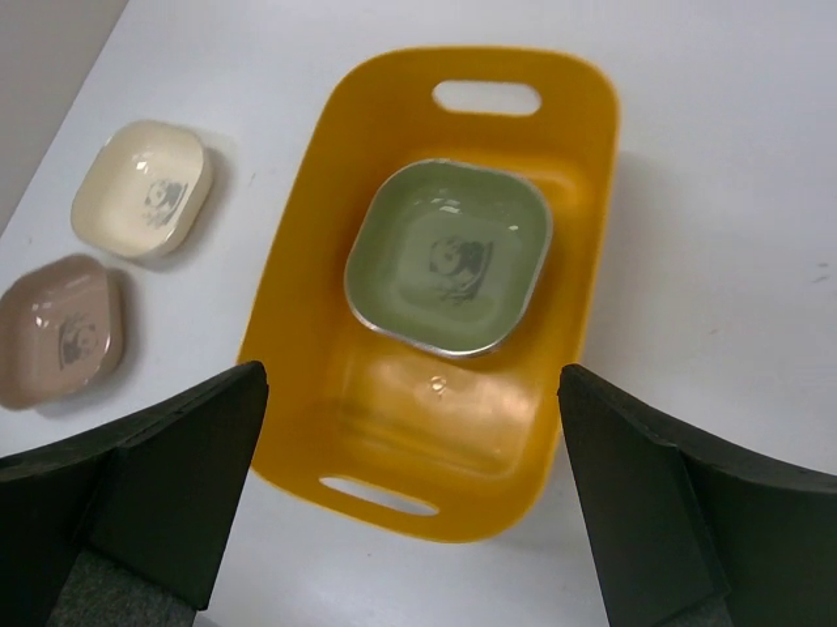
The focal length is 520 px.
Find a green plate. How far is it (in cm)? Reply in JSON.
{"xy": [451, 244], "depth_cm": 41.1}
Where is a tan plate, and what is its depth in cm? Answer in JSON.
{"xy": [59, 312], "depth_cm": 53.4}
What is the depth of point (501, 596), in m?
0.360
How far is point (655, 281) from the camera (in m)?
0.391
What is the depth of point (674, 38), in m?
0.442
